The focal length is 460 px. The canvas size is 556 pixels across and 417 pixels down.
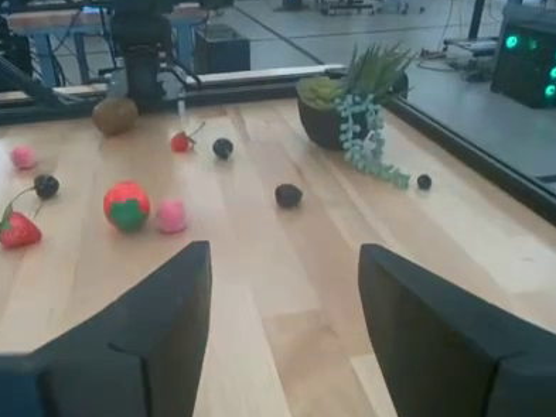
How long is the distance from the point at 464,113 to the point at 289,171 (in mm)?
2657

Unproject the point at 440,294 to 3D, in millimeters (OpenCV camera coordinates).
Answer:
(28, 15, 83)

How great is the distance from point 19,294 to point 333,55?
313.2 cm

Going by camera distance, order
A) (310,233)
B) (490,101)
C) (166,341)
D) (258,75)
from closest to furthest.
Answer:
1. (166,341)
2. (310,233)
3. (258,75)
4. (490,101)

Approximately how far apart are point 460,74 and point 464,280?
11.820 feet

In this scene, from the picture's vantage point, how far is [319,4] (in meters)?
4.333

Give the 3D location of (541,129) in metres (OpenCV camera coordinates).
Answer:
(1.444, -0.440, 2.652)

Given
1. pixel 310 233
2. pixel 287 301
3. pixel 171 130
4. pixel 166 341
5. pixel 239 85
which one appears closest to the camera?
pixel 166 341

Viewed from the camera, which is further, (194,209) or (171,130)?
(171,130)

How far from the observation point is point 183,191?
0.480 metres

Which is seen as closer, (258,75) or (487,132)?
(258,75)

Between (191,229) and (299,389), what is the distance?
0.191 m

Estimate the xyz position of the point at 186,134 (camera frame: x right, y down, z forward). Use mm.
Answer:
(-117, -93, 570)

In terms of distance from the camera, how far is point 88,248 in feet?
1.279

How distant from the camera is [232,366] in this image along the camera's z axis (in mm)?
285

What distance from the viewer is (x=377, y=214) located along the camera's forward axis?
44.4 centimetres

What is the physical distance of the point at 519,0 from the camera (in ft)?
10.761

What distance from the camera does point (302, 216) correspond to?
1.435ft

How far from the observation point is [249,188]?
1.586ft

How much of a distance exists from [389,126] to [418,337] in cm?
58.4

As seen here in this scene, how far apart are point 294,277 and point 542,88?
312.4 centimetres

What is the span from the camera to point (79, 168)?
52.4 cm

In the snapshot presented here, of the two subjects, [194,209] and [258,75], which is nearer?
[194,209]
